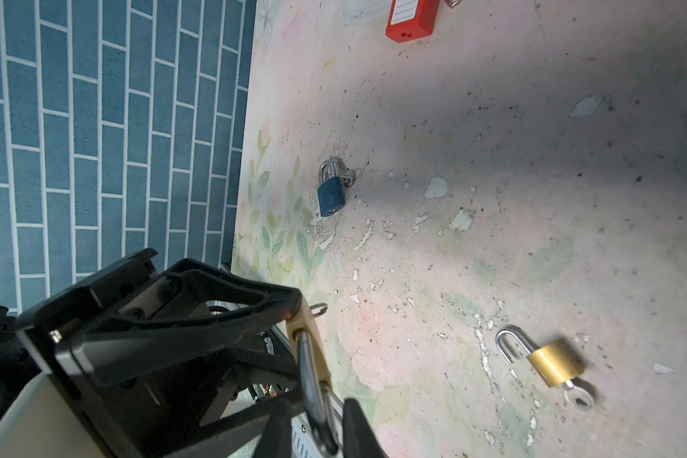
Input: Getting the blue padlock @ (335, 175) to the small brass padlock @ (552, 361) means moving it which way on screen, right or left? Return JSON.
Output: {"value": "right"}
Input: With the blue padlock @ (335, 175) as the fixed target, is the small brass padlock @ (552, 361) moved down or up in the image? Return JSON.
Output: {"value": "up"}
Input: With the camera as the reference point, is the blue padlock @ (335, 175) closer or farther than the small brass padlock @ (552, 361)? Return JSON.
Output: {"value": "farther"}
